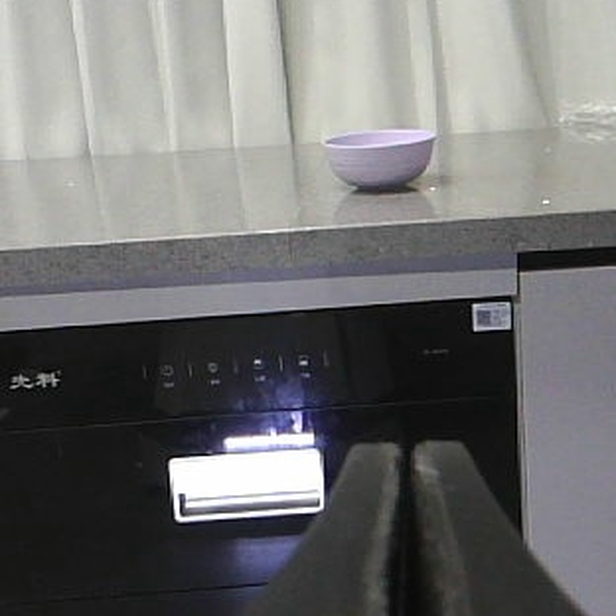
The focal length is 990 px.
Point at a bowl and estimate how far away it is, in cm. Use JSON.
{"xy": [385, 158], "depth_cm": 109.2}
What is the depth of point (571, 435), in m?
1.051
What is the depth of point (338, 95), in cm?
158.6
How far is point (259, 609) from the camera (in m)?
0.081
